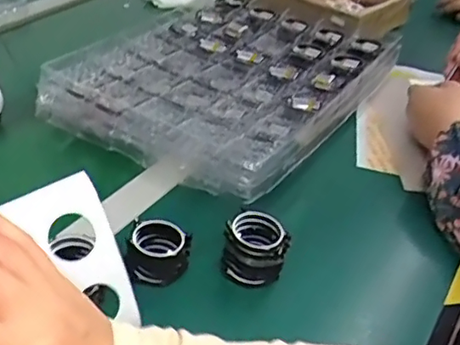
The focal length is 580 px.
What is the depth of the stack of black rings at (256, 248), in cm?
51.7
